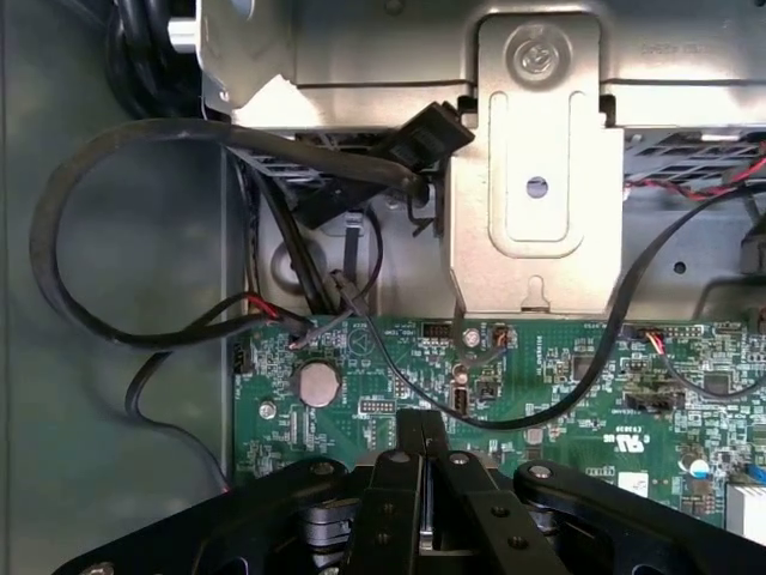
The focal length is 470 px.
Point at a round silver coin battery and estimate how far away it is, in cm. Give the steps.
Location: (317, 382)
Opposite edges: (299, 399), (334, 364)
Size in the image = √((334 − 299)² + (399 − 364)²) = 49 px
Actual size ≈ 2.3 cm
Distance = focal length × actual size ÷ size in the image = 470 × 2.3 ÷ 49 = 22.1 cm
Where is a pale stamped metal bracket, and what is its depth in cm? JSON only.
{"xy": [534, 180], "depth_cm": 13.3}
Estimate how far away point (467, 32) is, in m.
0.131
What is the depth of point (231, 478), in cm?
22.3
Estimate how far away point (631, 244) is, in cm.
22.4
